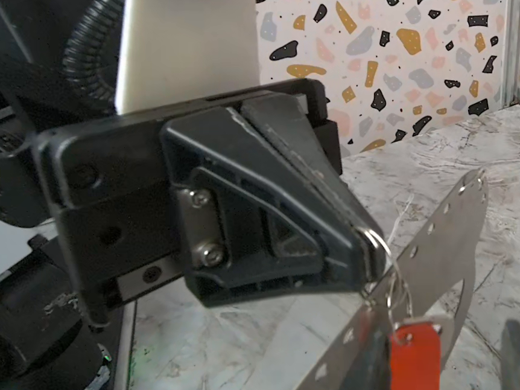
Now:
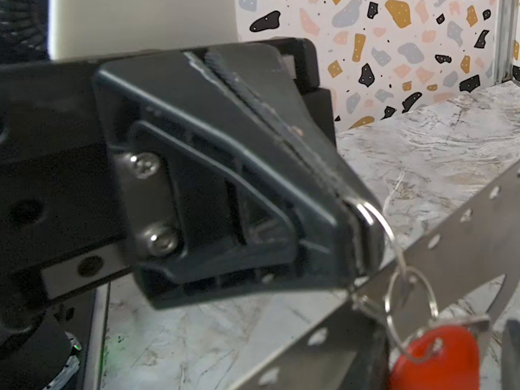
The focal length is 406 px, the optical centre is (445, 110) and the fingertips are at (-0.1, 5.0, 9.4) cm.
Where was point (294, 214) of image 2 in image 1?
[319, 238]
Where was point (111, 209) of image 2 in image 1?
[171, 231]
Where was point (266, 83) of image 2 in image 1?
[291, 131]
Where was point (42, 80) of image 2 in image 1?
[125, 137]
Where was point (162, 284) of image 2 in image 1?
[213, 287]
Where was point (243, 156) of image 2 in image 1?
[281, 195]
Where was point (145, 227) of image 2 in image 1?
[198, 244]
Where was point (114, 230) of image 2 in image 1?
[171, 246]
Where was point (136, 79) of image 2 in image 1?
[195, 135]
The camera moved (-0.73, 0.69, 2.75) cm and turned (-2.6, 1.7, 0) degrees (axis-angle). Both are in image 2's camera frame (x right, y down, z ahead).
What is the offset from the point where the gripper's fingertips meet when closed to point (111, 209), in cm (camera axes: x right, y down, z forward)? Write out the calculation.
Match in image 1: (171, 231)
Lens distortion: small
Corrected for the turn = (171, 231) rotated by (2.6, -1.7, 0) degrees = (157, 213)
Disparity in x = 157 - 111 = 46 px
Pixels from centre = 157 - 445 = -288 px
Depth = (focal length * move right - pixels from centre * move ahead) / disparity = (406 * (-0.73) - (-288) * 2.75) / 46 = (-296.38 - (-792)) / 46 = 495.62 / 46 = 10.8 cm
Right of the camera = (x - centre x) * depth / focal length = (111 - 445) * 10.8 / 406 = -8.9 cm
Down from the camera = (y - centre y) * depth / focal length = (209 - 110) * 10.8 / 406 = 2.6 cm
Offset = (right, down, depth) - fingertips = (-8.9, 2.6, 10.8) - (-0.1, 5.0, 9.4) = (-8.8, -2.4, 1.4) cm
Would the fingertips close on that exact spot? no
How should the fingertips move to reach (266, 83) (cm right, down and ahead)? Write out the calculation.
Match in image 1: (291, 131)
Lens distortion: small, but non-square pixels can throw off triangulation
Depth by eye ≈ 11.3 cm
Right of the camera = (x - centre x) * depth / focal length = (266 - 445) * 11.3 / 406 = -5.0 cm
Down from the camera = (y - centre y) * depth / focal length = (83 - 110) * 11.3 / 406 = -0.8 cm
Offset = (right, down, depth) - fingertips = (-5.0, -0.8, 11.3) - (-0.1, 5.0, 9.4) = (-4.9, -5.8, 1.9) cm
Would the fingertips close on that exact spot? no
